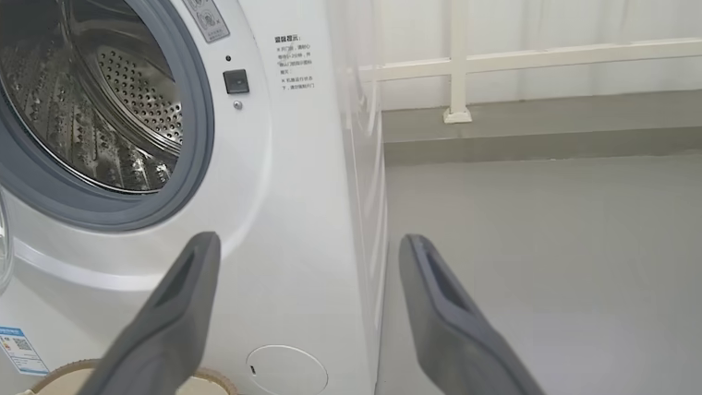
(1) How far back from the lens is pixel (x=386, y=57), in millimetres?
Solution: roughly 1156 mm
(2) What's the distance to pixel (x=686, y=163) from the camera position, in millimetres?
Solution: roughly 1055 mm
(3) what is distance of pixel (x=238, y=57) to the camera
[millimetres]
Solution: roughly 383 mm
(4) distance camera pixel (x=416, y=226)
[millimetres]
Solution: roughly 955 mm
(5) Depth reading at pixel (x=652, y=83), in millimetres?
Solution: roughly 1229 mm
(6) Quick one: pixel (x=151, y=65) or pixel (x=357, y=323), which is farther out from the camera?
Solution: pixel (x=151, y=65)
